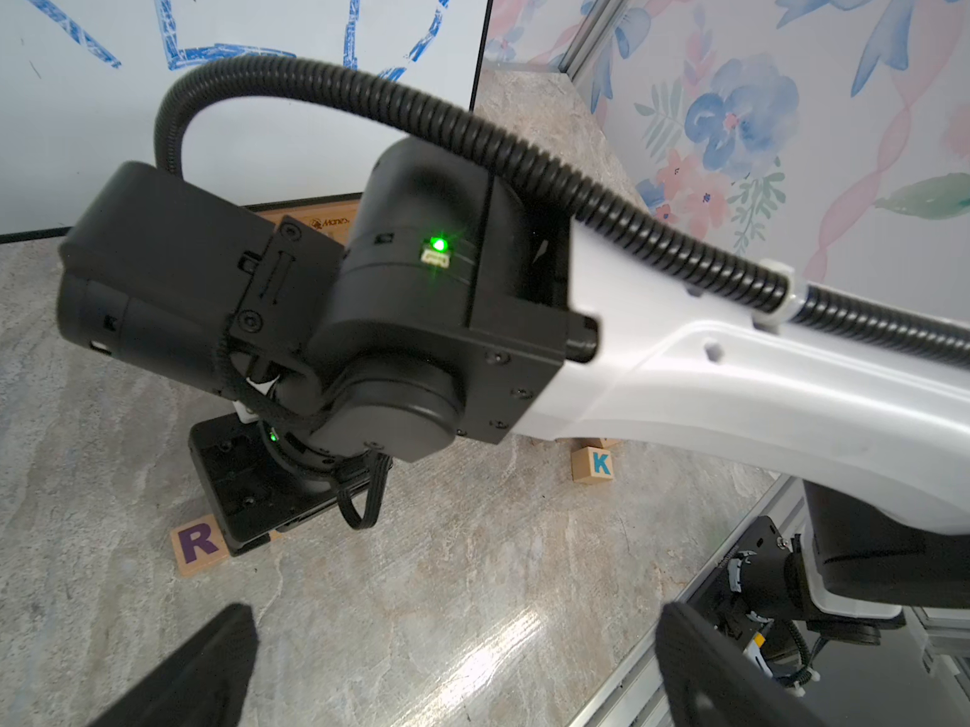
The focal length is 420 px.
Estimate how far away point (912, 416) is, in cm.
12.0
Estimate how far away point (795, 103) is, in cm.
56.3
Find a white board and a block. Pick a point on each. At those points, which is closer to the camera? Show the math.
White board: at (17, 88), depth ≈ 23.3 cm
Block: at (197, 541), depth ≈ 27.5 cm
Compare the depths: 23.3 < 27.5
Answer: white board
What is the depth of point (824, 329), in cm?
12.1
